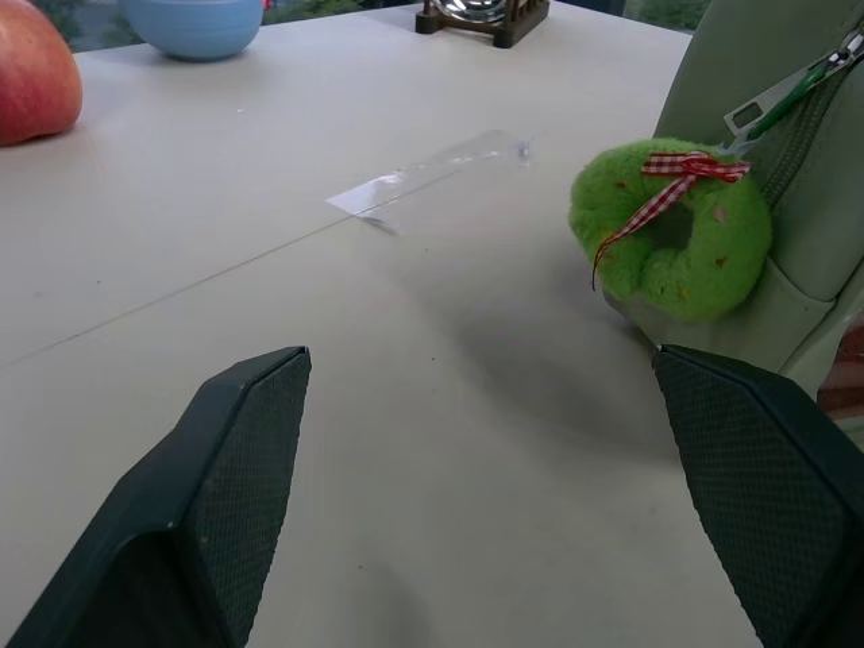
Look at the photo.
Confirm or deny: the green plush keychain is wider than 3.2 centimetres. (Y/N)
Y
